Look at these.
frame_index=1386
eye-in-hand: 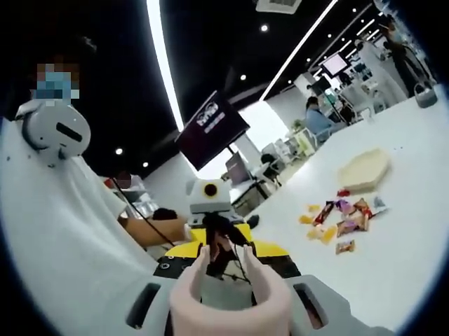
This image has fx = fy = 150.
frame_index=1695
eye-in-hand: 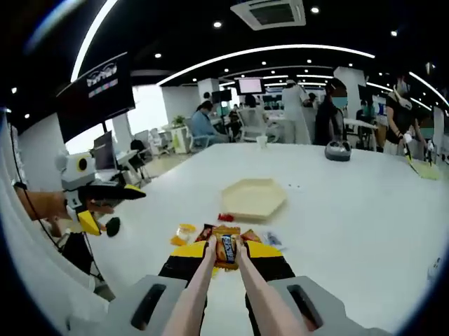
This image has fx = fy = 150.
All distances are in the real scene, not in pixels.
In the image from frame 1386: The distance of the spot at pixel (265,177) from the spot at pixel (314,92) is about 2.83 m.
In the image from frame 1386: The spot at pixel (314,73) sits 4.53 m from the camera.
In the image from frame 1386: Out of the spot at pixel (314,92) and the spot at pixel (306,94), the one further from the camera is the spot at pixel (306,94).
